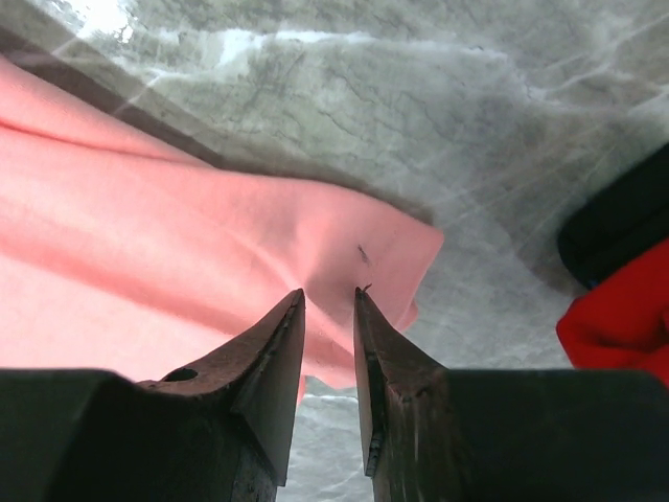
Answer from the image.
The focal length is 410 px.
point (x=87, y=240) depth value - 6 in
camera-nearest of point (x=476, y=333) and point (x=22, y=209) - point (x=22, y=209)
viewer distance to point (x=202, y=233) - 6 in
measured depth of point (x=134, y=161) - 5 in
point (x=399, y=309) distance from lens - 6 in
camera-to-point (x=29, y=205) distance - 5 in
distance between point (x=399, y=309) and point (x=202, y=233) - 3 in
